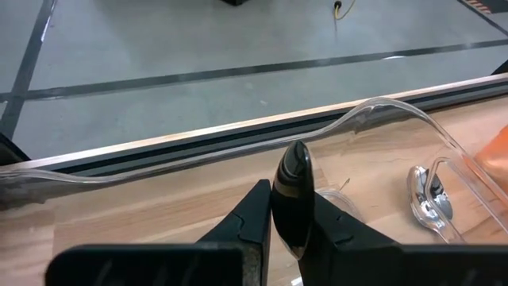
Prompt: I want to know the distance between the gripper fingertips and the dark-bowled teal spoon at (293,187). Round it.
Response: Around 1 inch to the dark-bowled teal spoon at (293,187).

